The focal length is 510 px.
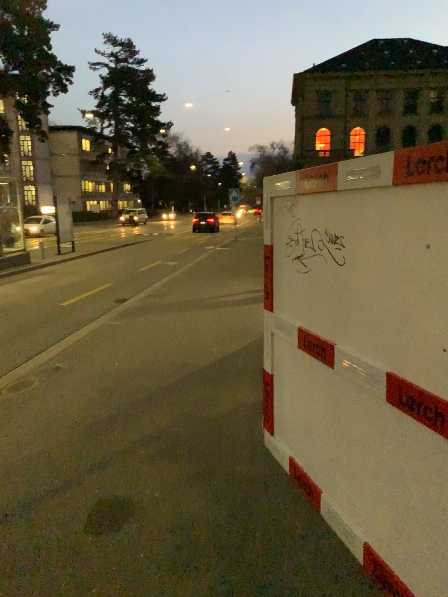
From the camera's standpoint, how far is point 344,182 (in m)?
2.63

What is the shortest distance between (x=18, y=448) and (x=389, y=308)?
3197 mm

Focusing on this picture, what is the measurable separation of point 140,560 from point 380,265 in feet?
6.68

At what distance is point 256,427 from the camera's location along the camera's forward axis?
4.44m

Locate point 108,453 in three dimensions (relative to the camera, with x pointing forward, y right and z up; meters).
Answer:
(3.99, -0.91, -1.22)

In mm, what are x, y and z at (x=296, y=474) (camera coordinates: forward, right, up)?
(3475, 500, -1208)

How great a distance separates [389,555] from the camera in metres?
2.48

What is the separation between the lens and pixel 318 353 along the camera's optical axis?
3109mm

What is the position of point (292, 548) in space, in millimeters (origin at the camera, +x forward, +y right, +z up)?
(2855, 384, -1406)

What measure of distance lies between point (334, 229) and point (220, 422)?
240 cm

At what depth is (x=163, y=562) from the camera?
9.08 ft

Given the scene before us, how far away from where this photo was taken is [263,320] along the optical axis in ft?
13.0

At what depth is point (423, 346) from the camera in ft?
7.03

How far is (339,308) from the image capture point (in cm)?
282

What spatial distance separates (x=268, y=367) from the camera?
4.01 m

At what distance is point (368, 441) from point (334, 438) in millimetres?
379

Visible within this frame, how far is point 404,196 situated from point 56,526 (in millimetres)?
2722

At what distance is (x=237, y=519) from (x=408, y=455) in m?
1.32
